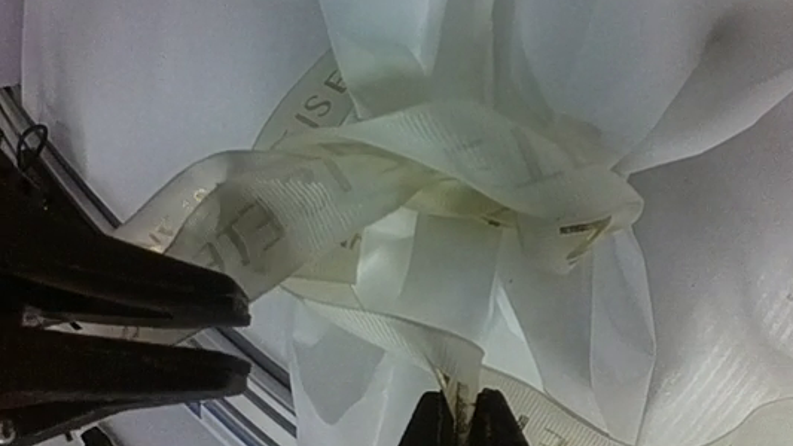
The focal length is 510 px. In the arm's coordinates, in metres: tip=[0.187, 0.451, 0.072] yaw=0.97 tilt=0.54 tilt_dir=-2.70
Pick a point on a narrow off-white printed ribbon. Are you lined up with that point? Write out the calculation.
Narrow off-white printed ribbon: pixel (280, 211)
Going straight down, the gripper lands at: (573, 273)
Error right in the image ≈ -0.039 m
Error up in the image ≈ 0.038 m
Image right, in the arm's axes = (cos(yaw), sin(yaw)) = (cos(0.97), sin(0.97)) = (0.565, 0.825)
Image up, in the arm's axes = (-sin(yaw), cos(yaw)) = (-0.825, 0.565)
Move = error right × image right + error up × image up = -0.039 × (0.565, 0.825) + 0.038 × (-0.825, 0.565) = (-0.053, -0.011) m
Target = tip + move = (0.187, 0.451) + (-0.053, -0.011) = (0.134, 0.440) m
Length of the move = √((-0.053)² + (-0.011)²) = 0.054 m
Lined up (within 0.02 m)? 0.054 ≥ 0.02, so no
